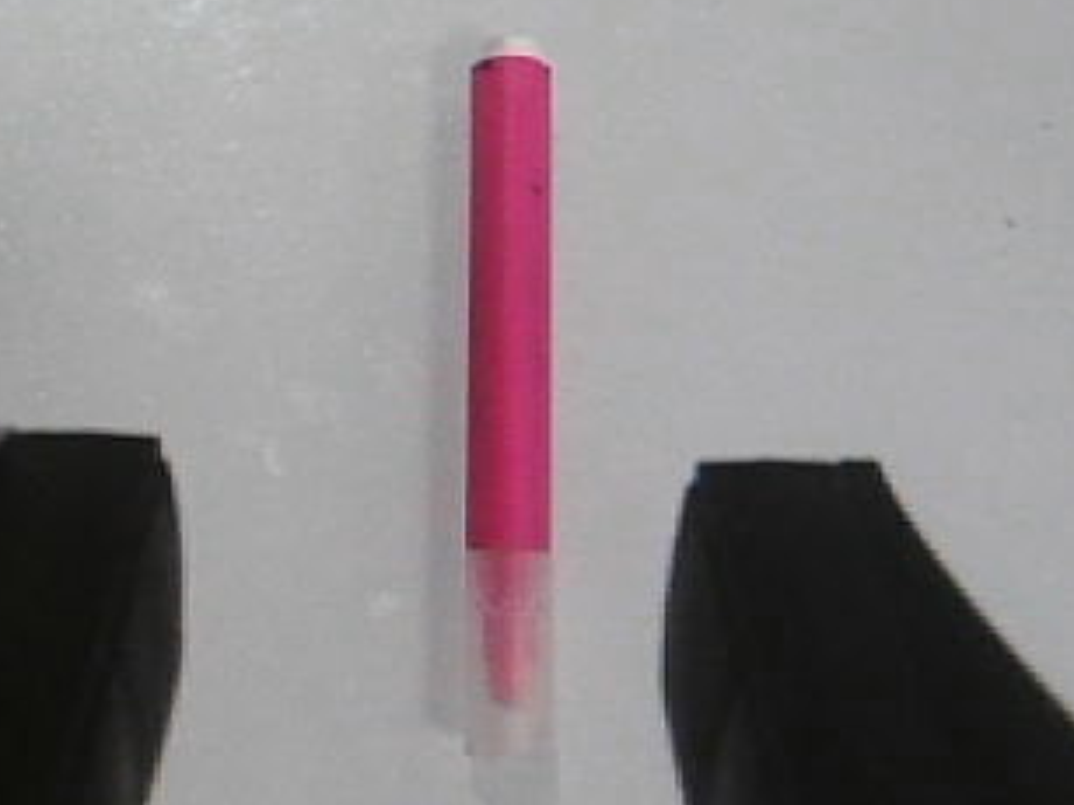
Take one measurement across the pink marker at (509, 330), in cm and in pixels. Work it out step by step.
Real size: about 13.1 cm
Endpoints: (509, 40), (509, 750)
Apparent size = 750 - 40 = 710 px
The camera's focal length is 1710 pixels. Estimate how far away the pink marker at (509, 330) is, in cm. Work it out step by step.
Distance from the camera = focal length * real size / apparent size = 1710 * 13.1 / 710 = 31.6 cm
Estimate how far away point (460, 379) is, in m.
0.324
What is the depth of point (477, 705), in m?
0.309
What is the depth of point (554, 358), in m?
0.326
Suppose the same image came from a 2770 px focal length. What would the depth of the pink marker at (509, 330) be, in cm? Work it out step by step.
Distance from the camera = focal length * real size / apparent size = 2770 * 13.1 / 710 = 51.1 cm
